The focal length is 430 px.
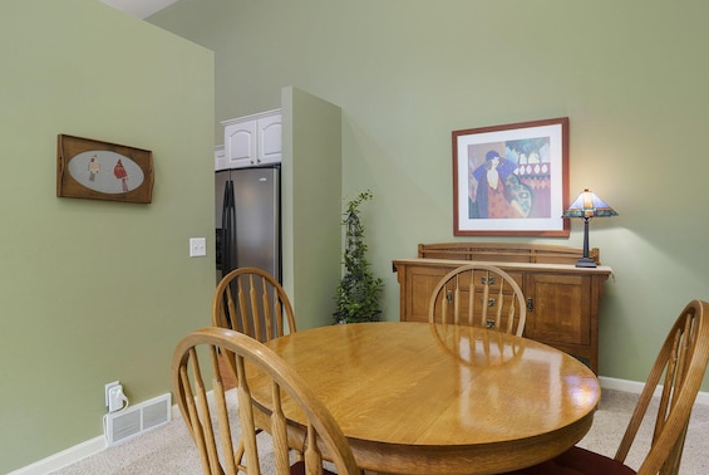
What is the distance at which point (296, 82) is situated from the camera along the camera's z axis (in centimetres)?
443

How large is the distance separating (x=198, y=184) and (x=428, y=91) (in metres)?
2.15

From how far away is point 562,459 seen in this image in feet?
4.38

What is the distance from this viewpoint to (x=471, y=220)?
3.56 metres

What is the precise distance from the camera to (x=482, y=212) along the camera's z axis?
138 inches

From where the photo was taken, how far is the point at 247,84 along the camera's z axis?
477 cm

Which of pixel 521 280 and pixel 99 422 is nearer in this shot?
pixel 99 422

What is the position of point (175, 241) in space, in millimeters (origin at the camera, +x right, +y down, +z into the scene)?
(-1142, 28, 2665)

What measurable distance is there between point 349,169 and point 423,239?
39.9 inches

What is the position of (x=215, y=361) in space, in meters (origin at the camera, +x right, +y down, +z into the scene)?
(-0.29, 0.26, 0.87)

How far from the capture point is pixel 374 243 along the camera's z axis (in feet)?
13.2

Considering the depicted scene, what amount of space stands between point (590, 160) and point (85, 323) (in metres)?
3.43

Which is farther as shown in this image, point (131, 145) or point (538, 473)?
point (131, 145)

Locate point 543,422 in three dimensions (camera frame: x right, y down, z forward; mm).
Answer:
(445, 436, 1017)

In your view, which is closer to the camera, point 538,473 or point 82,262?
point 538,473

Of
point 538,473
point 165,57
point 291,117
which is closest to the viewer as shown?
point 538,473

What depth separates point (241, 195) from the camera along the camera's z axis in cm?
380

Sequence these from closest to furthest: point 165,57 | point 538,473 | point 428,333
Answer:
point 538,473, point 428,333, point 165,57

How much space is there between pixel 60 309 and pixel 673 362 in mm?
2557

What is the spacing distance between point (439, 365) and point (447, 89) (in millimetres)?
2862

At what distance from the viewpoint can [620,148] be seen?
3.08 m

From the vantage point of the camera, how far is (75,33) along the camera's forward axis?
217 centimetres

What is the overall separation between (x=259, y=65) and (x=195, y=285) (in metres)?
2.90
